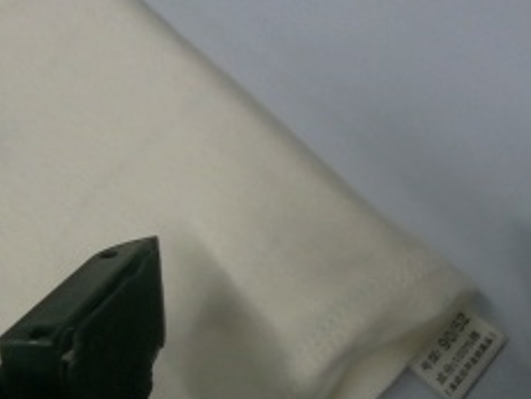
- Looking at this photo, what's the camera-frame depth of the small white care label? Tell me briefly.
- 4.3 in, roughly.
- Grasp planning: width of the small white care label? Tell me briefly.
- Approximately 0.5 in.
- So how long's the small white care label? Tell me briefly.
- Around 0.8 in long.
